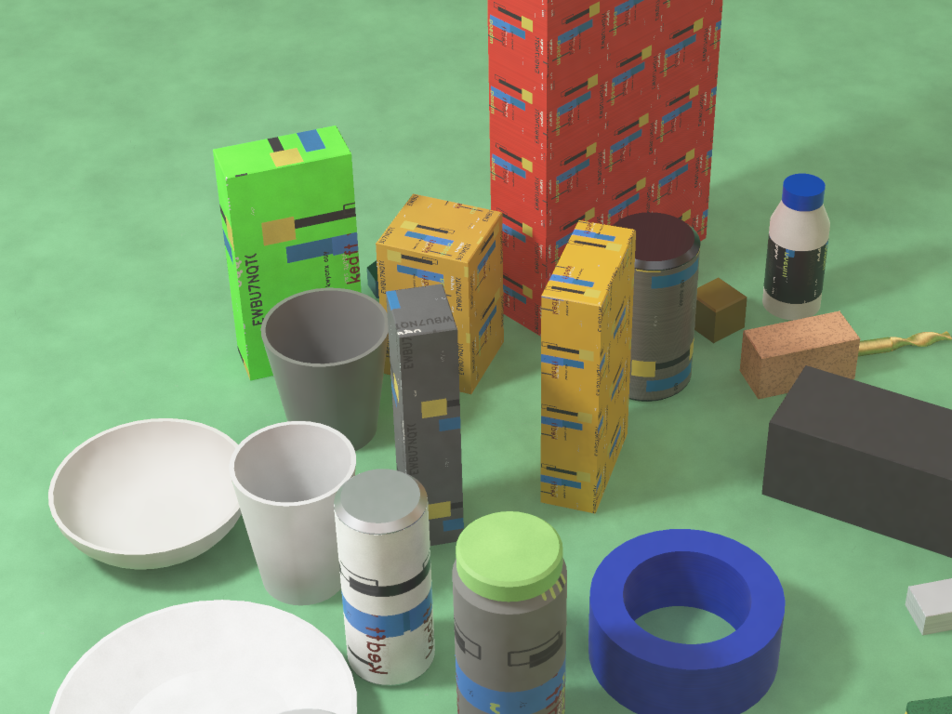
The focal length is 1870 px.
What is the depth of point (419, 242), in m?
1.279
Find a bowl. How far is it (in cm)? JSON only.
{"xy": [147, 493], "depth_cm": 125.3}
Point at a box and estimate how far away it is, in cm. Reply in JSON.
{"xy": [796, 349], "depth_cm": 130.6}
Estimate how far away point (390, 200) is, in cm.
152.8
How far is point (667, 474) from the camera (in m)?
1.264
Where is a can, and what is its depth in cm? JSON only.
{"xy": [662, 304], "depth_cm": 126.5}
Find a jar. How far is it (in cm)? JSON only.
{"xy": [509, 616], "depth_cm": 98.9}
